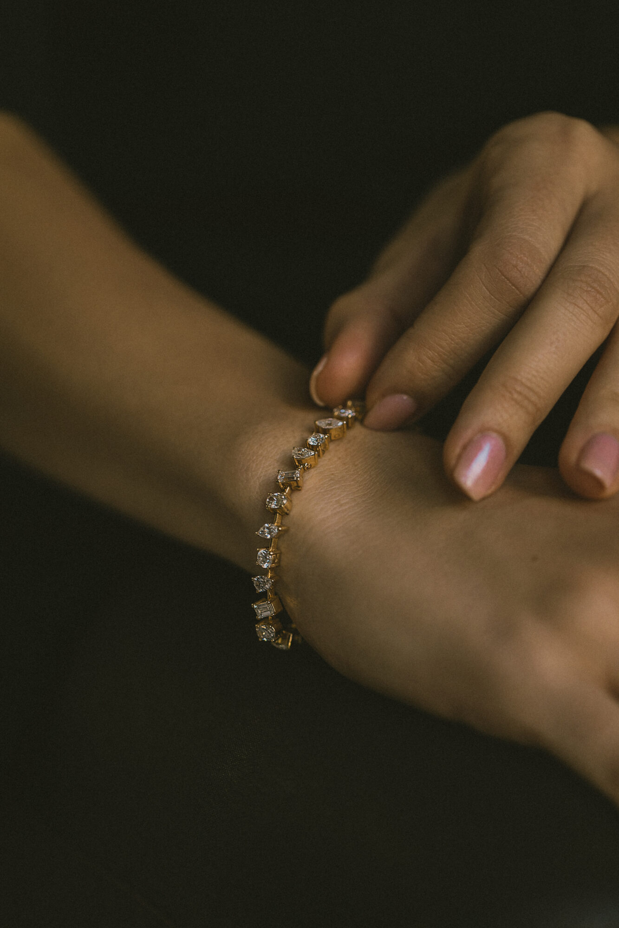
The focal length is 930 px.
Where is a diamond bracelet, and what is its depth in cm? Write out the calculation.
Location: (282, 507)
Opposite edges: (257, 635), (348, 400)
Size in pixels = √((348 − 257)² + (635 − 400)²) = 252 px
Physical size ≈ 5.0 cm
Depth = focal length × physical size / size in pixels = 930 × 5.0 / 252 = 18.5 cm
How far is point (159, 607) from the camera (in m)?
0.20
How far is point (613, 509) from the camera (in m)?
0.17
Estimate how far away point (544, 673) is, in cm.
15.1
